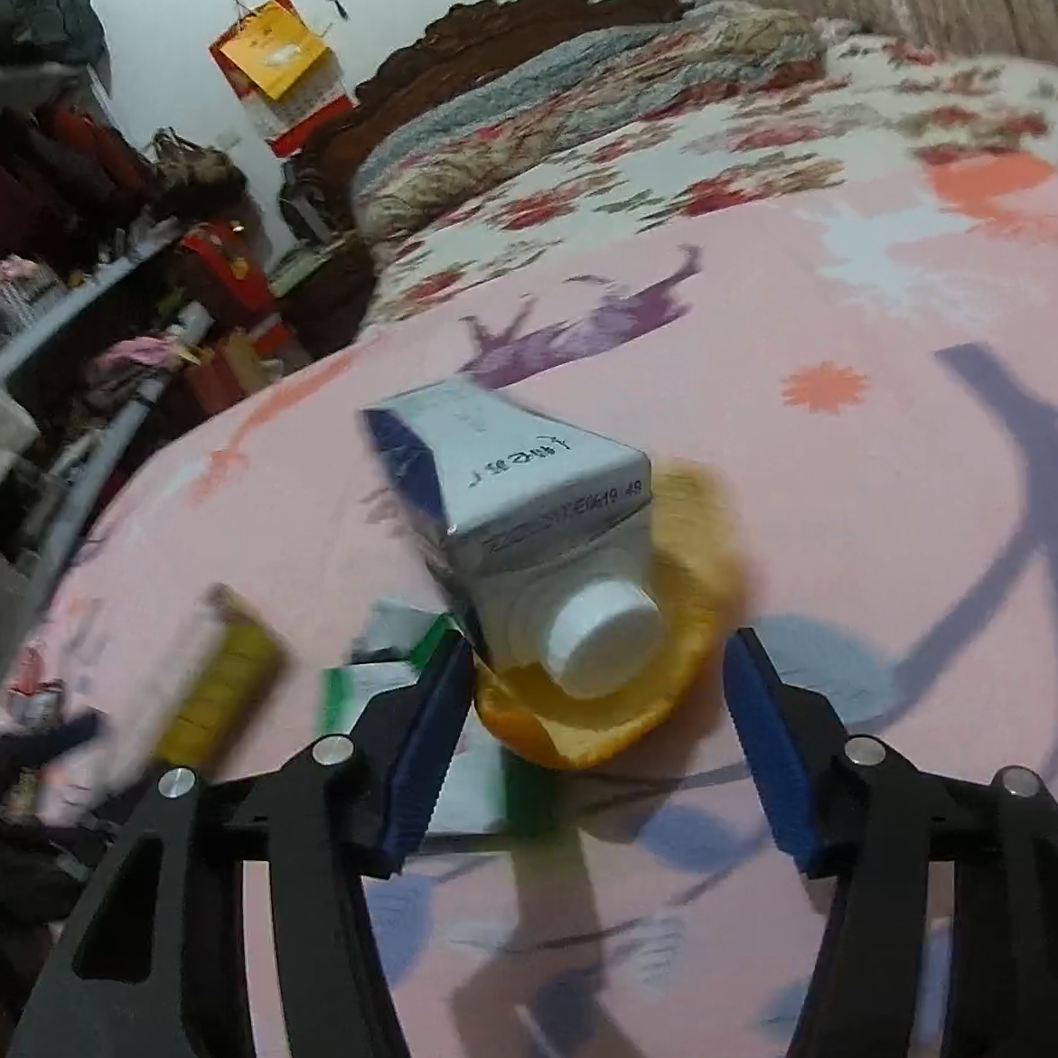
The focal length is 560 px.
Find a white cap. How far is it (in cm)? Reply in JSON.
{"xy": [605, 626], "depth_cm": 10.7}
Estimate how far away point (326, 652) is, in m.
0.203
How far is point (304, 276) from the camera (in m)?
1.590
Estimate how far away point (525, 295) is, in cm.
37.1
